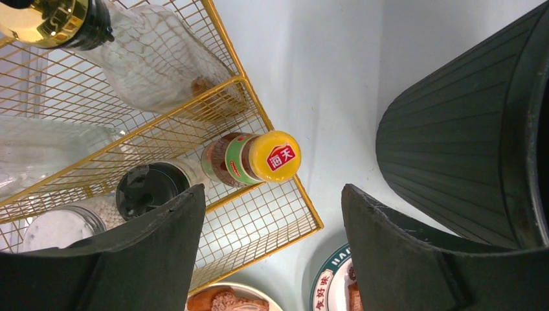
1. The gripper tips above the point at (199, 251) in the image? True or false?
True.
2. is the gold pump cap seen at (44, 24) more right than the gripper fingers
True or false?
false
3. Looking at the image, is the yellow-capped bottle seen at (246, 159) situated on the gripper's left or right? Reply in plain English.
Left for the yellow-capped bottle seen at (246, 159).
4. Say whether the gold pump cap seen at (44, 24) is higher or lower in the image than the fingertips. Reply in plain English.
The gold pump cap seen at (44, 24) is higher in the image.
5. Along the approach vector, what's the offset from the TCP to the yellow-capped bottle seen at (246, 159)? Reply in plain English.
It's 4.0 centimeters.
